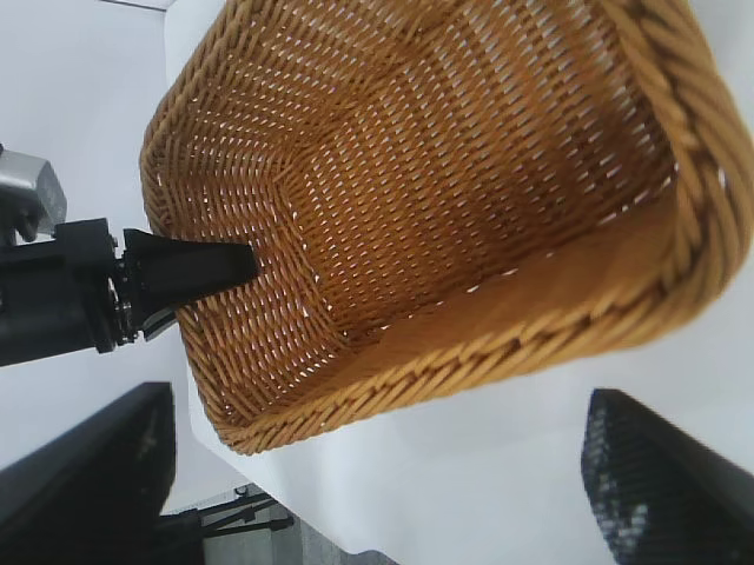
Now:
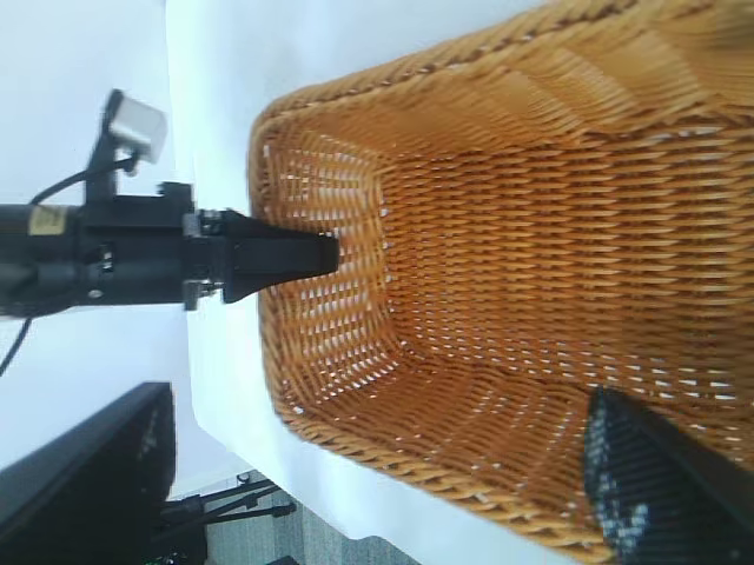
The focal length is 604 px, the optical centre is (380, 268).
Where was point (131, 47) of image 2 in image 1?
[131, 62]
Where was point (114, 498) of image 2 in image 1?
on the gripper
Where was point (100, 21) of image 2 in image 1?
[101, 37]
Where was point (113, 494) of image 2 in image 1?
on the gripper
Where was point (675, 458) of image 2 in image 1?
on the gripper
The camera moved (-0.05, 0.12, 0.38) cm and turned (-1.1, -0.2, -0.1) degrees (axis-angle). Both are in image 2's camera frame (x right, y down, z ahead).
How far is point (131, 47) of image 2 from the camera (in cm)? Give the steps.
Same point in image 1: (131, 62)
Lens distortion: small
Without the rotation = (131, 62) rotated by (1.1, 0.2, 0.1) degrees = (132, 49)
Shift in y = 49 - 47 = 2 px, too small to triangulate
Estimated depth: about 71.0 cm
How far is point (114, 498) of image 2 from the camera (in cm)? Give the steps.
Same point in image 1: it moves with the camera, so can't triangulate
Estimated depth: about 9.6 cm
